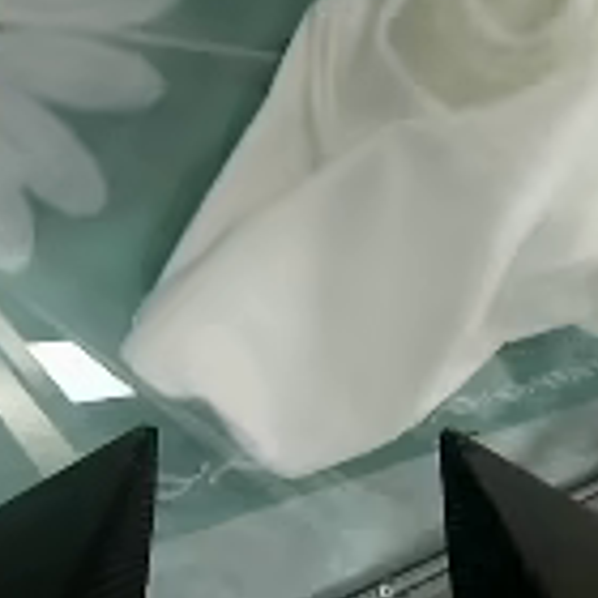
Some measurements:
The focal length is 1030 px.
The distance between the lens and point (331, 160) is twenty-six centimetres.
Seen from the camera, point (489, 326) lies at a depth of thirty-five centimetres.
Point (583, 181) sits thirty-five centimetres from the camera.
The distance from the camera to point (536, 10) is thirty centimetres.
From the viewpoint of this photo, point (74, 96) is twenty centimetres away.
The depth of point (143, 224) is twenty-two centimetres.
